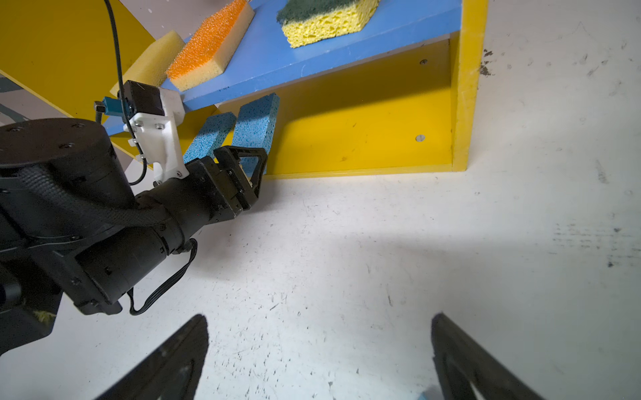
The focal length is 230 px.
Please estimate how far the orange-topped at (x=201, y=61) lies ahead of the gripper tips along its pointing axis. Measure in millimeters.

Estimated 195 millimeters.

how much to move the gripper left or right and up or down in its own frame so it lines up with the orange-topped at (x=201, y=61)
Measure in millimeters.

Move the gripper 120 millimeters left and 101 millimeters up.

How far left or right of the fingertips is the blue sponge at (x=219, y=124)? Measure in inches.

Just about 8.0 inches left.

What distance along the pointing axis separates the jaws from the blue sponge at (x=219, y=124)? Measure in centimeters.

Still 39.8 centimeters.

